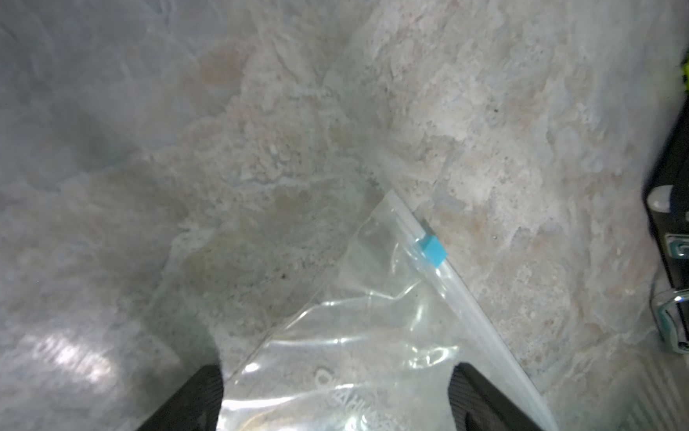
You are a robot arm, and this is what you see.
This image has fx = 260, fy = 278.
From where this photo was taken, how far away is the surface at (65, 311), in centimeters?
7.8 centimeters
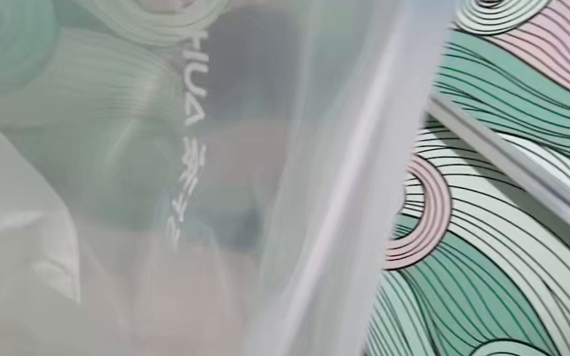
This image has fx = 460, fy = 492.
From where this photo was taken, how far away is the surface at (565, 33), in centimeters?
65.4 centimeters
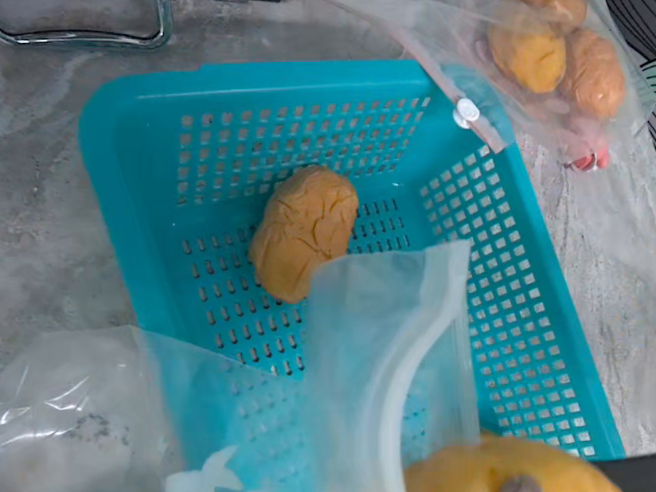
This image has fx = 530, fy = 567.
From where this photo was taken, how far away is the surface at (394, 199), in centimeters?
46.1 centimeters
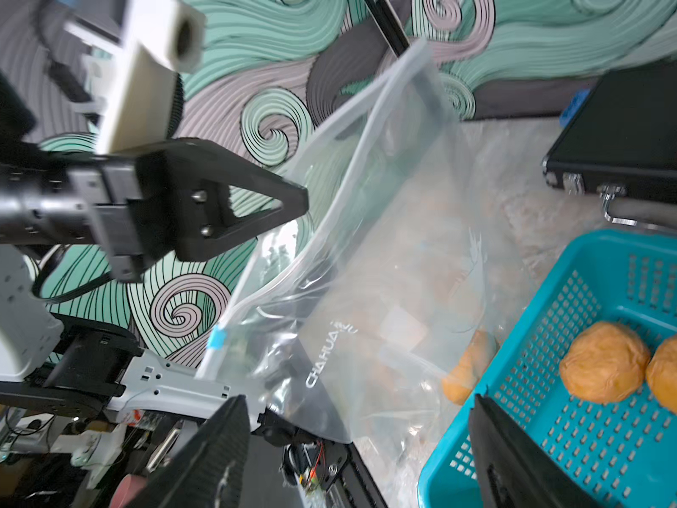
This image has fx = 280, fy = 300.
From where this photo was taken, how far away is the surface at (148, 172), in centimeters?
15.4 centimeters
